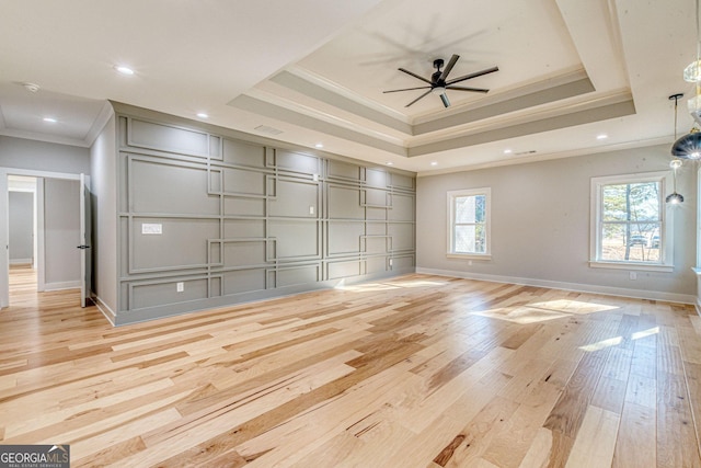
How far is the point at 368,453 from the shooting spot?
5.12ft

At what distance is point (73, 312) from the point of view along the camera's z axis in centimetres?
422

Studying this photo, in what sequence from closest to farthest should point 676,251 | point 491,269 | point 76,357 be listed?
point 76,357 → point 676,251 → point 491,269

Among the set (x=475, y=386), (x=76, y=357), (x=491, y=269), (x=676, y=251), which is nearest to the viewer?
(x=475, y=386)

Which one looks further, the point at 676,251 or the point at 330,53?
the point at 676,251

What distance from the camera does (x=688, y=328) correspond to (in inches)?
139

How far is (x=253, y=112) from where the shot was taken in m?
3.90

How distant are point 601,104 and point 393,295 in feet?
12.8

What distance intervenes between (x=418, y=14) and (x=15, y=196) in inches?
522

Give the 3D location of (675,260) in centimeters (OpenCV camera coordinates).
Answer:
(504, 41, 480)

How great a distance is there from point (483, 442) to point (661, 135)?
5692mm

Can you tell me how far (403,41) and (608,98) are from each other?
9.20 ft

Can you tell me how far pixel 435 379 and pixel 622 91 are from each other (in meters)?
4.11

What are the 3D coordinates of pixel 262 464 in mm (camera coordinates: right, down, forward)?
(-422, 1102, 1479)

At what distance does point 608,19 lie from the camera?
244 cm

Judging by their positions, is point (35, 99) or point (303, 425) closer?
point (303, 425)

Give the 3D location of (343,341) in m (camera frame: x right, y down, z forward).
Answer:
(-0.07, 1.08, 3.11)

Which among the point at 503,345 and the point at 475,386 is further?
the point at 503,345

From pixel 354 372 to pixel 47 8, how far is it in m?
3.31

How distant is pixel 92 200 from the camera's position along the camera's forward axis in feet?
16.1

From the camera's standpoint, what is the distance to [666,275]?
487 centimetres

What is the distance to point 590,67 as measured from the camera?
10.3 ft

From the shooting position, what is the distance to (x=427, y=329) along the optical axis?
3480mm
